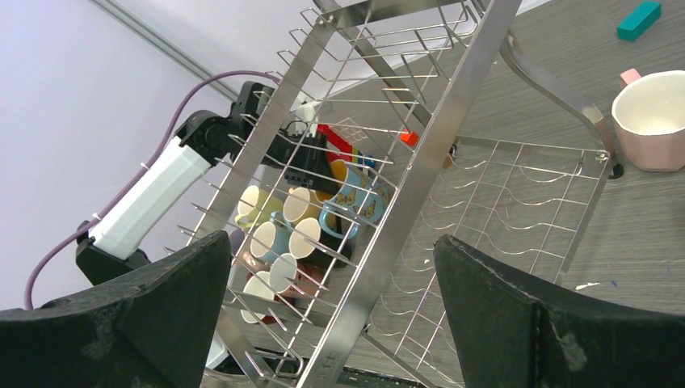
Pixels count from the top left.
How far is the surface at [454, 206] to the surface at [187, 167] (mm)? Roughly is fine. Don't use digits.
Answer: Four hundred forty-three millimetres.
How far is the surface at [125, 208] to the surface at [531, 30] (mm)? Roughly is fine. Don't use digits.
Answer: Seven hundred seventy-three millimetres.
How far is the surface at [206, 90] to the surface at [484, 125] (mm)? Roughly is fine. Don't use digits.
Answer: Eight hundred thirty-six millimetres.
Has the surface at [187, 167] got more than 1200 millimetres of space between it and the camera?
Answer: No.
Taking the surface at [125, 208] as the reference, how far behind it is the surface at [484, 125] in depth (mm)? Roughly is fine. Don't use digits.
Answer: One hundred fifty-eight millimetres.
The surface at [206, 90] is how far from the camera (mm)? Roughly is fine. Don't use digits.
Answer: One thousand eighty-four millimetres.
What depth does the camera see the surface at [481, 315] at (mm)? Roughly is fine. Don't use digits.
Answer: One hundred one millimetres.
